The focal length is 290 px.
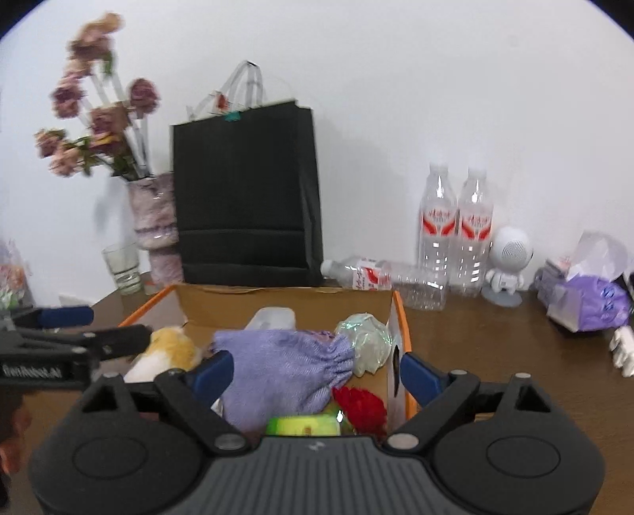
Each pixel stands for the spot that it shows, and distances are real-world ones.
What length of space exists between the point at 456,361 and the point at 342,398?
18.2 centimetres

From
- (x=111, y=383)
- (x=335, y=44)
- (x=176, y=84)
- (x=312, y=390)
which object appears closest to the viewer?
(x=111, y=383)

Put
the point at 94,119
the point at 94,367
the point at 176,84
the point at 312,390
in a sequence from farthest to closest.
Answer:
1. the point at 176,84
2. the point at 94,119
3. the point at 312,390
4. the point at 94,367

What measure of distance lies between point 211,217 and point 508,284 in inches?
21.08

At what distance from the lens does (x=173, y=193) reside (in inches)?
18.67

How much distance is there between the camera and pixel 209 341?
1.319 feet

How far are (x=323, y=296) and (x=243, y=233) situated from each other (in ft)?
0.62

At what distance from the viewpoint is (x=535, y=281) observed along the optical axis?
0.46 m

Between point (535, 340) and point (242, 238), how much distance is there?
496 mm

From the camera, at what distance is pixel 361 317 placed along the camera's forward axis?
315 mm

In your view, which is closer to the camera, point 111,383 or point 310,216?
point 111,383

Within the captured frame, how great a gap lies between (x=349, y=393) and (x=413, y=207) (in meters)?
0.38

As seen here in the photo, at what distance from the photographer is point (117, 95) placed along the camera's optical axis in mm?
523

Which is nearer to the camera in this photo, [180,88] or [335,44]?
[335,44]

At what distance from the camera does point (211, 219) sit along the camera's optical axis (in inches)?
18.83

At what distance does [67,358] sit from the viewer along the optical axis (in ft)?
0.37

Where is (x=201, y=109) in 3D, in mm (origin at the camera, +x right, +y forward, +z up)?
(-223, 466, 341)

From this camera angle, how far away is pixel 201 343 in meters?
0.40

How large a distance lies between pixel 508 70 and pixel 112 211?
1.01 m

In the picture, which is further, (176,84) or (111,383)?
(176,84)

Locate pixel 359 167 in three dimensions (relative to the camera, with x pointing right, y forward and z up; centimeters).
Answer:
(7.6, 49.4, 21.1)

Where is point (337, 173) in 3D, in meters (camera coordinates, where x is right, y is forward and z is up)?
(0.038, 0.508, 0.203)

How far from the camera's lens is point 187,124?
1.396 feet
